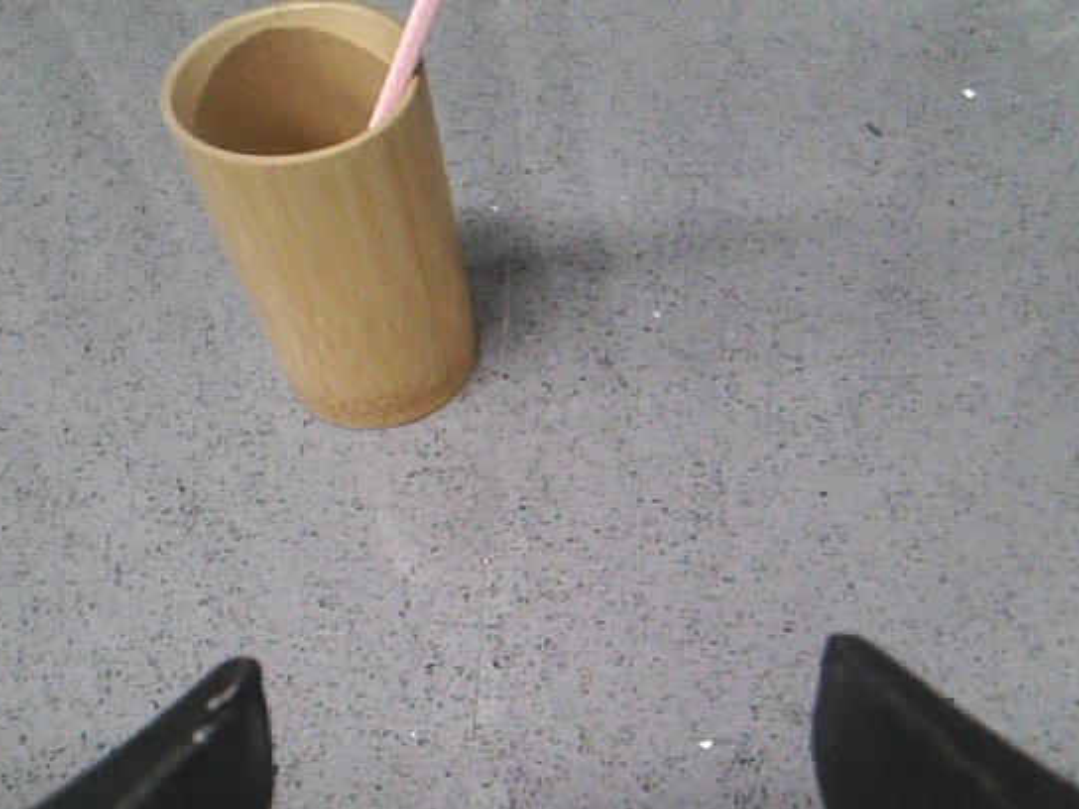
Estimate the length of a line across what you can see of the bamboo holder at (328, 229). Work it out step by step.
True size: about 7.4 cm
Opposite edges: (233, 260), (443, 162)
Apparent size = sqrt((443 - 233)^2 + (260 - 162)^2) = 232 px
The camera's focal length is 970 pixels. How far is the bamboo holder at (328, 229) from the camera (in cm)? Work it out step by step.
Distance = focal length * true size / apparent size = 970 * 7.4 / 232 = 30.9 cm
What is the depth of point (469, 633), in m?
0.329
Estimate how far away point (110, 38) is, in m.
0.551
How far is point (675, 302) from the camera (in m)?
0.409
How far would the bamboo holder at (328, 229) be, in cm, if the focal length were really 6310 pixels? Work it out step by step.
Distance = focal length * true size / apparent size = 6310 * 7.4 / 232 = 201.3 cm
